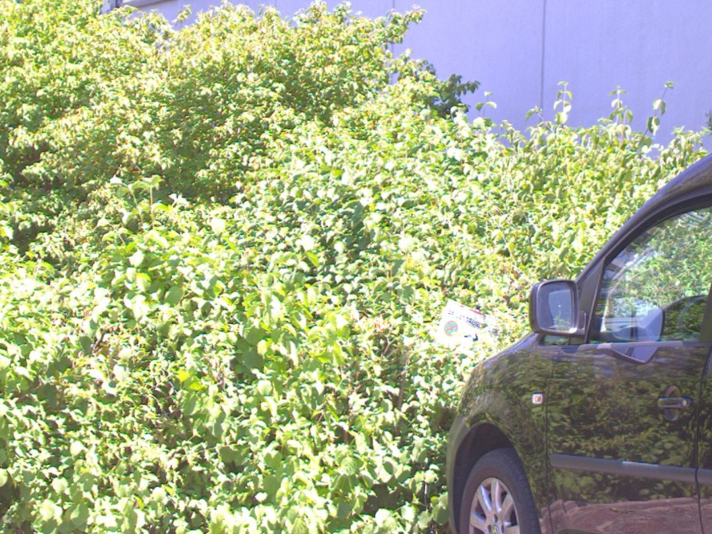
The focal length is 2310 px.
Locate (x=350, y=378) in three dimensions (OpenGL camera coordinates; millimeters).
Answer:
(-23, -457, -9572)

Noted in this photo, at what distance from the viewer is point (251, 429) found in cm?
941

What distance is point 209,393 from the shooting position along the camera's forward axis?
926 centimetres

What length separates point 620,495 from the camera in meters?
7.95

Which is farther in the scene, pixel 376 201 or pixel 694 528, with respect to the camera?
pixel 376 201

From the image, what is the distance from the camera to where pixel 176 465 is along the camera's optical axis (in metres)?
9.08

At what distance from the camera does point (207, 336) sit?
9.32 m

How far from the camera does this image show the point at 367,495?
9.32 metres

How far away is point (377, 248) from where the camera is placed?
1237 centimetres

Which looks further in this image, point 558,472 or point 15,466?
point 15,466

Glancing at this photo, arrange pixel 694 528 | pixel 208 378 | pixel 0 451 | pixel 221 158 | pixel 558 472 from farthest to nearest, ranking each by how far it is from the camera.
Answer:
pixel 221 158 → pixel 208 378 → pixel 0 451 → pixel 558 472 → pixel 694 528

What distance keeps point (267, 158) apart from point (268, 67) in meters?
0.65

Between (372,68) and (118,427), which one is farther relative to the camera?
(372,68)

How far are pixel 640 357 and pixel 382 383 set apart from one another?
222 centimetres

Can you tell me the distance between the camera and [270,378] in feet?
31.2

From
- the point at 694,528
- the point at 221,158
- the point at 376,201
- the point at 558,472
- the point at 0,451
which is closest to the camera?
the point at 694,528

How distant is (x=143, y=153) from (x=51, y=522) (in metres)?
7.91

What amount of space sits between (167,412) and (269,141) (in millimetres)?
8057

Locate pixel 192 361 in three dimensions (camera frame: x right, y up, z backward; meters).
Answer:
(-0.66, -0.38, -9.37)

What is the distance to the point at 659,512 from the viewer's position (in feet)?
24.8

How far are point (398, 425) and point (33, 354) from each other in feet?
5.55

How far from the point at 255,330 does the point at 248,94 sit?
7.02 metres

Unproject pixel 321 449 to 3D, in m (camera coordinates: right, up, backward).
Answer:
(-0.14, -0.72, -9.17)
